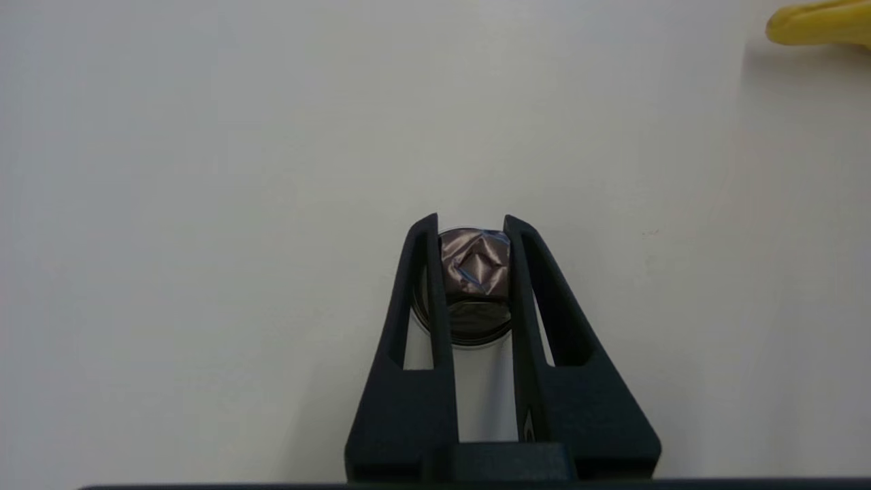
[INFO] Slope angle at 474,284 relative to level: 5 degrees
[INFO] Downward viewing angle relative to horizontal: 75 degrees
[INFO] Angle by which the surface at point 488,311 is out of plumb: 26 degrees
